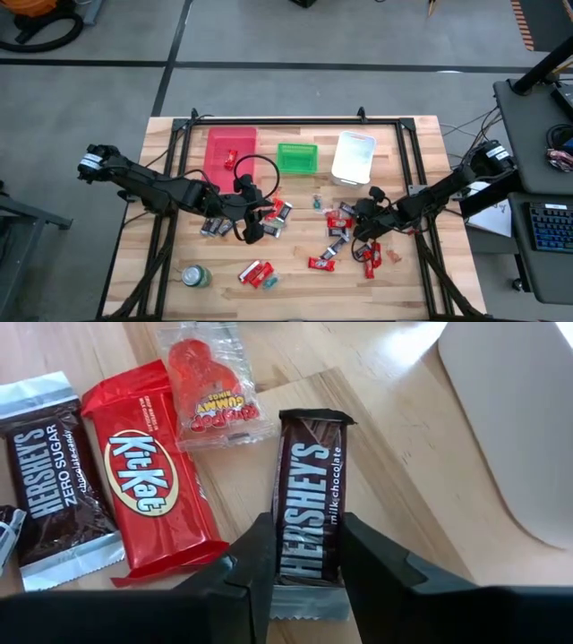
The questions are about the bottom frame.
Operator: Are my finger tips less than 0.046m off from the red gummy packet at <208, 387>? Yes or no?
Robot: no
